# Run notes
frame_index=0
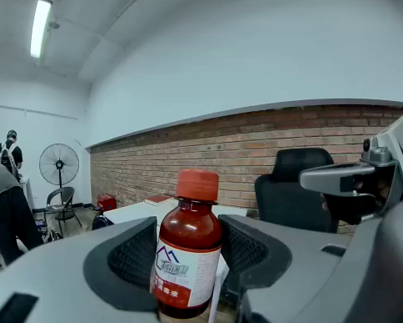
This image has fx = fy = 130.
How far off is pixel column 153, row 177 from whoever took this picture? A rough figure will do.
Approximately 4 feet.
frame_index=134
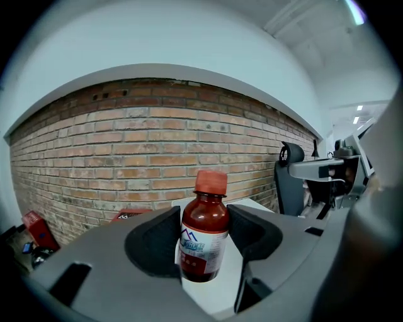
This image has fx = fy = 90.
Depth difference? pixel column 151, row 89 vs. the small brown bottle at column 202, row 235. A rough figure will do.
Pixel column 151, row 89 sits 1 foot further back.
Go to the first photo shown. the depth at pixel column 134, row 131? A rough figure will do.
Around 4 feet.
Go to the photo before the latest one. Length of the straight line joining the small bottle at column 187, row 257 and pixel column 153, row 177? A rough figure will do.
roughly 4 feet
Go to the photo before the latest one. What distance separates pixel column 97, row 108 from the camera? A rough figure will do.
About 6 feet.
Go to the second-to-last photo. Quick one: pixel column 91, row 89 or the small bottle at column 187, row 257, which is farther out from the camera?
Pixel column 91, row 89 is farther.
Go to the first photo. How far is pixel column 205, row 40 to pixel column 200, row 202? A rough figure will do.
About 4 feet apart.
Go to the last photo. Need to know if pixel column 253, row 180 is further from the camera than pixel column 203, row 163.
yes
